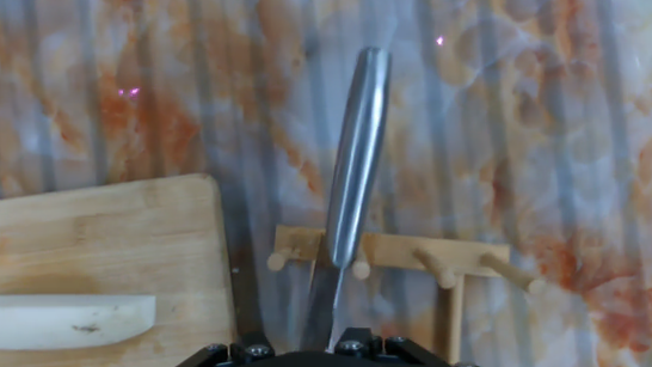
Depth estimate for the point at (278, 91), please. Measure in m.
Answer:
Somewhere near 0.383 m.
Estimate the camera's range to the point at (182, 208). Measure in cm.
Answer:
It's roughly 36.7 cm from the lens.
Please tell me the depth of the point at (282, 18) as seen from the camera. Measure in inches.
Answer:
About 15.1 in from the camera.
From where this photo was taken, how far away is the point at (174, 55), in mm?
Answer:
Roughly 386 mm from the viewpoint.
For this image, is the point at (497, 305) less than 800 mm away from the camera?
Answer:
yes
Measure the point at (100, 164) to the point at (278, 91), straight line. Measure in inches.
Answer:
About 5.5 in.
